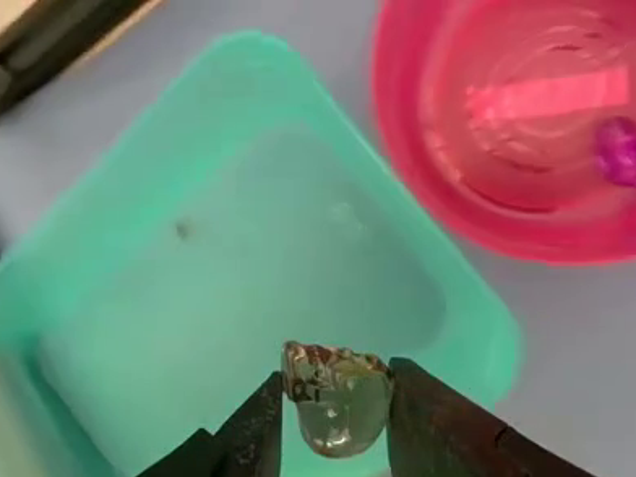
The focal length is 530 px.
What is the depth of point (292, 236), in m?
0.217
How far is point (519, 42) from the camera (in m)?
0.186
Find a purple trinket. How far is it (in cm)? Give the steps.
Location: (627, 148)
Edge pixels: (609, 181), (634, 121)
Size in the image = √((634 - 609)² + (181 - 121)²) = 65 px
True size ≈ 2.2 cm
Distance = focal length × true size / size in the image = 530 × 2.2 / 65 = 17.9 cm
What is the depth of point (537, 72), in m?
0.185
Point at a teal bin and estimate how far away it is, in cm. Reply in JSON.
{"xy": [240, 237], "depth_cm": 22.4}
